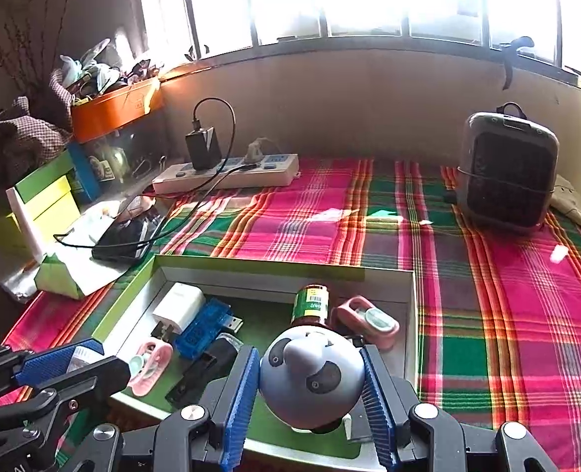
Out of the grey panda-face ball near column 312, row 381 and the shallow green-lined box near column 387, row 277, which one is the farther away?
the shallow green-lined box
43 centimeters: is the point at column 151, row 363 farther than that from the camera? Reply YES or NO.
NO
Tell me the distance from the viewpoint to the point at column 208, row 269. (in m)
0.272 meters
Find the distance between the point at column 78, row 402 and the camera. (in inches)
3.7 inches
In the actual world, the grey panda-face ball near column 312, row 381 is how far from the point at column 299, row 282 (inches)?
5.9 inches
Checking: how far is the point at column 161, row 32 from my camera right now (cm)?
56.8 centimeters
